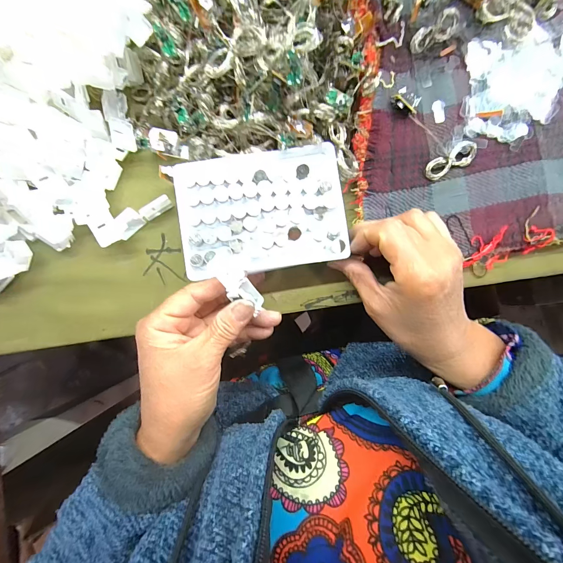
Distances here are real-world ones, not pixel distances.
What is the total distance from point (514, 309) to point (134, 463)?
1.17 meters

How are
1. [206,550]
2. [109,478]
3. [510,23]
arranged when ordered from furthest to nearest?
[510,23] → [109,478] → [206,550]

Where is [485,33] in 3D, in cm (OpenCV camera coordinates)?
(17.5, -21.3, 26.0)

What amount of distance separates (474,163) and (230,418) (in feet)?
1.13

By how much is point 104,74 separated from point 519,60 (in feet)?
1.10

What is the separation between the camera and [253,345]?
1.427 feet

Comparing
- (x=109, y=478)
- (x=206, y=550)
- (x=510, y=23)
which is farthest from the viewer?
(x=510, y=23)

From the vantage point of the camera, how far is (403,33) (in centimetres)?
24.3

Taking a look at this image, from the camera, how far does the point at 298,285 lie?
272 mm

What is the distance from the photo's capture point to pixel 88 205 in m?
0.26

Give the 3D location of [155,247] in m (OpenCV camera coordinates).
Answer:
(-0.113, -0.031, 0.273)

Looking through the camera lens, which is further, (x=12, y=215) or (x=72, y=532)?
(x=12, y=215)

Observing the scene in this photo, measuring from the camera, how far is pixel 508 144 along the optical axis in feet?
0.85

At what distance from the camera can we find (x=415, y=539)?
0.16 meters

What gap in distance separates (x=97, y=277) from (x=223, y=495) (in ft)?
0.68

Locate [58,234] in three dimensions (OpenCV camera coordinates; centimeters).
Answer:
(-18.8, -3.9, 25.6)

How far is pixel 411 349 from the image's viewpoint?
23.5 cm

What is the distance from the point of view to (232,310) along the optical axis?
223 millimetres

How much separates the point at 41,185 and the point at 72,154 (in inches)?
1.42

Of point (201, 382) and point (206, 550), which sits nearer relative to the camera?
point (206, 550)

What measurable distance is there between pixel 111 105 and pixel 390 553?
37.4 centimetres

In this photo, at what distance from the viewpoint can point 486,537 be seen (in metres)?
0.11

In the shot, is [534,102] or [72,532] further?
[534,102]
